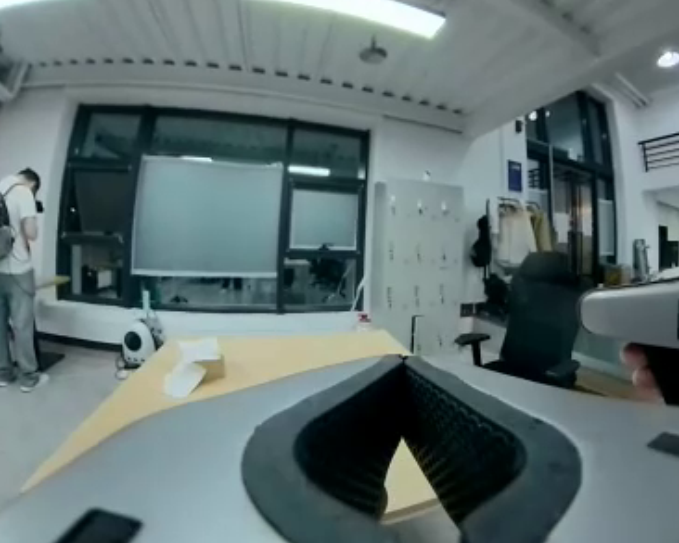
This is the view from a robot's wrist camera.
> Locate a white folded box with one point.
(193, 367)
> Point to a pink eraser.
I can't answer that: there isn't a pink eraser in the photo.
